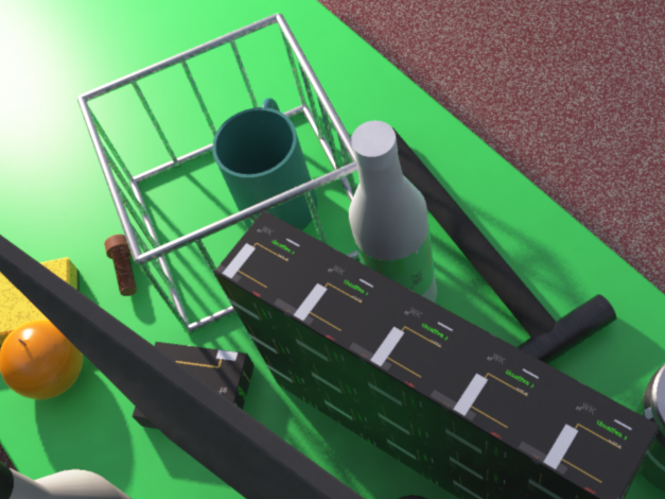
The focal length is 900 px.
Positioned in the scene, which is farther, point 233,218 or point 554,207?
point 554,207

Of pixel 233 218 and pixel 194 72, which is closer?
pixel 233 218

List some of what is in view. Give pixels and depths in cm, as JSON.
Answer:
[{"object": "box", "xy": [437, 391], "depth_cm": 53.9}]

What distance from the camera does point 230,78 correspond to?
96.7cm

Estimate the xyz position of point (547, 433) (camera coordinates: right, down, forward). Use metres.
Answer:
(0.124, 0.106, 0.515)

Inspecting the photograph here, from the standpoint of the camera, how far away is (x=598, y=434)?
1.674 feet

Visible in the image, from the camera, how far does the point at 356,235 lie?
2.251 ft

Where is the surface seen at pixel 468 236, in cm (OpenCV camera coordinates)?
(12.0, -1.2, 79.8)

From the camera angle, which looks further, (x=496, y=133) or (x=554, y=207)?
(x=496, y=133)

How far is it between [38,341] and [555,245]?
1.500 ft

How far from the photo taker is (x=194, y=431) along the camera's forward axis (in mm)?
462

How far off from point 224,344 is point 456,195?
25.6 cm

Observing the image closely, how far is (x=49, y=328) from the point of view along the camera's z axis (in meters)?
0.781

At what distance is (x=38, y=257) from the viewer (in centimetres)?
89.0

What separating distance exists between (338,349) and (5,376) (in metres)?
0.348

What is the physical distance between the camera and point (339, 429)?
2.475 ft

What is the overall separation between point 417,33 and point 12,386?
142.2cm

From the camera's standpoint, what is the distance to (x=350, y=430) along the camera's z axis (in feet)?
2.466
